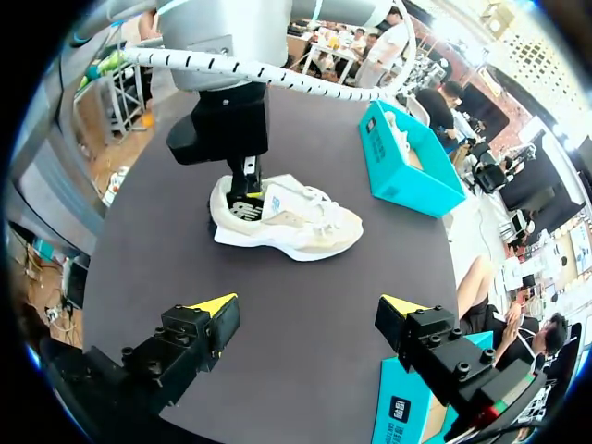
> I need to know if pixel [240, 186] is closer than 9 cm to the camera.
No
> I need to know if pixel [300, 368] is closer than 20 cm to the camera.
No
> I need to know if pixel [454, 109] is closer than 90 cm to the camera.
No
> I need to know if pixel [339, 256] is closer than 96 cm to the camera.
Yes
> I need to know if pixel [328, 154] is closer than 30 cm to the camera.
No
